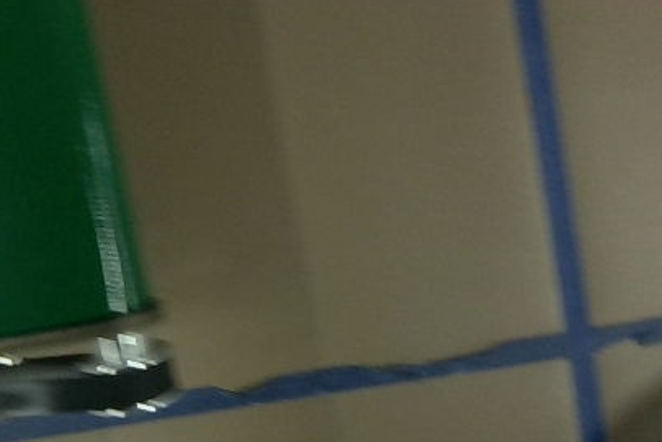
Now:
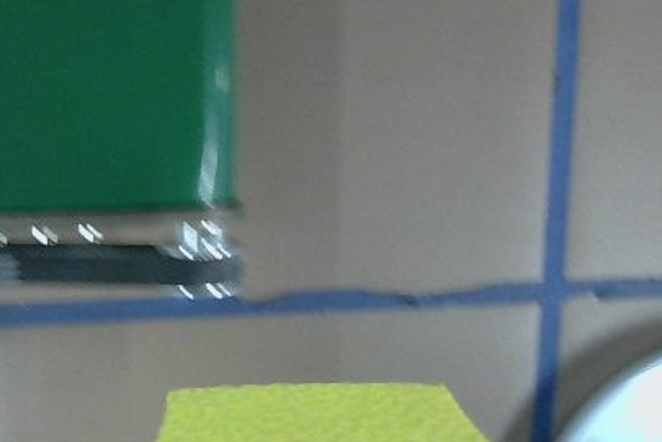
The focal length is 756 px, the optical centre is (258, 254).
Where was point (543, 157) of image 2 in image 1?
[538, 192]
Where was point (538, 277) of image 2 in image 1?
[559, 327]
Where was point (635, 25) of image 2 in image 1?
[620, 26]
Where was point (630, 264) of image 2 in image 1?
out of view
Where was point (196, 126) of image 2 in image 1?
[90, 231]
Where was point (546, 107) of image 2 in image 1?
[530, 135]
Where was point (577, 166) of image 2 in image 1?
[582, 194]
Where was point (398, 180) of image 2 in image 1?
[372, 243]
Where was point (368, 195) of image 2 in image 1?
[341, 263]
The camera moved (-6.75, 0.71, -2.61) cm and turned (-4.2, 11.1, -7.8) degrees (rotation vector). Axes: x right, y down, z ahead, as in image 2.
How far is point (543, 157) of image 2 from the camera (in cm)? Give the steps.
Same point in image 1: (538, 192)
Lens distortion: small
Corrected for the turn = (538, 192) rotated by (4.2, -11.1, 7.8) degrees = (392, 168)
Shift in x = 392 - 543 = -151 px
Pixels from centre = 392 - 258 = 134 px
Depth = (focal length · move right - pixels from centre · move ahead) / shift = (756 · (-6.75) - 134 · (-2.61)) / (-151) = (-5103 - (-349.74)) / (-151) = -4753.26 / (-151) = 31.5 cm
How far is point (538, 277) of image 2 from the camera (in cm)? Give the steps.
Same point in image 1: (559, 327)
Lens distortion: small
Corrected for the turn = (559, 327) rotated by (4.2, -11.1, 7.8) degrees = (391, 297)
Shift in x = 391 - 538 = -147 px
Pixels from centre = 391 - 258 = 133 px
Depth = (focal length · move right - pixels from centre · move ahead) / shift = (756 · (-6.75) - 133 · (-2.61)) / (-147) = (-5103 - (-347.13)) / (-147) = -4755.87 / (-147) = 32.4 cm
